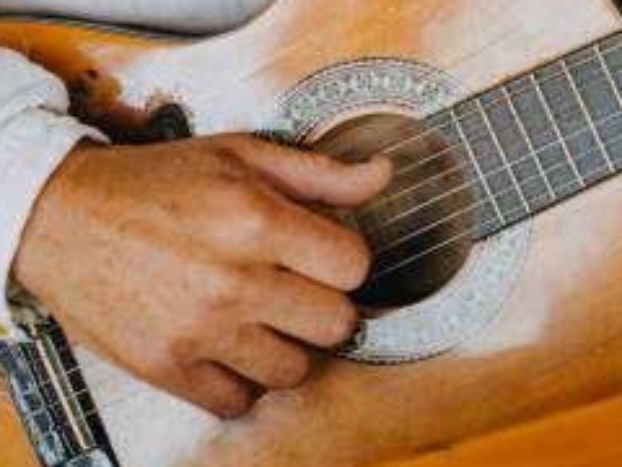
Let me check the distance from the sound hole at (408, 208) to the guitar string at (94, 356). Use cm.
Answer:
15.7 centimeters
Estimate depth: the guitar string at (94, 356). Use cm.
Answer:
104.6 centimeters
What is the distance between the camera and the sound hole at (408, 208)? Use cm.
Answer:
106.4 centimeters
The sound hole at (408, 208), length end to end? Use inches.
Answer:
3.4 inches
